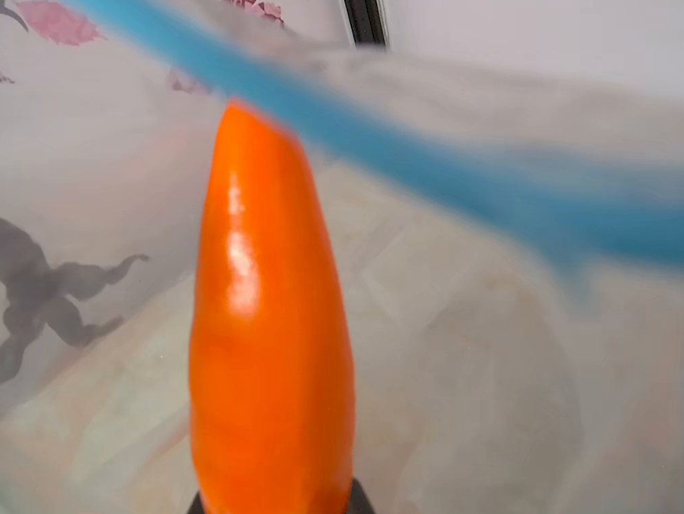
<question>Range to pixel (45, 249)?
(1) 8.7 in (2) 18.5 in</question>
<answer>(2)</answer>
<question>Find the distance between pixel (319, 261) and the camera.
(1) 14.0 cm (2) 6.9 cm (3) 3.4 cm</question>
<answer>(2)</answer>
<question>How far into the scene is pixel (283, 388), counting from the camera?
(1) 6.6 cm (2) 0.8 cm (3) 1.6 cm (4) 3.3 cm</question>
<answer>(1)</answer>
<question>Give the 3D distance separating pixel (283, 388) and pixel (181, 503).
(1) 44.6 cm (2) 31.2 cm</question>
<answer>(2)</answer>
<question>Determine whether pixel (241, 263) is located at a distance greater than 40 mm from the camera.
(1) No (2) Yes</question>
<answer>(2)</answer>
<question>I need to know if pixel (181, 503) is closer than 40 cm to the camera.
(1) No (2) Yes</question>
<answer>(2)</answer>
